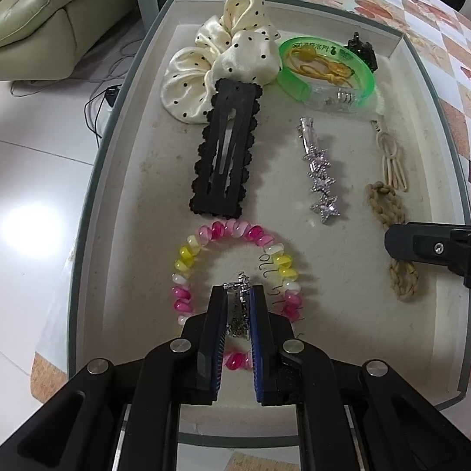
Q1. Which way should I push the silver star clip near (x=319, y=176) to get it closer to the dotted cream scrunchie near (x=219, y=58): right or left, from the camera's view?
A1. Left

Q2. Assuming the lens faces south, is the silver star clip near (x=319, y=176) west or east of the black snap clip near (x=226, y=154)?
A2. West

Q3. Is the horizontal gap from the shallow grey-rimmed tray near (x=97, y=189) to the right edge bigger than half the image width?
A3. Yes

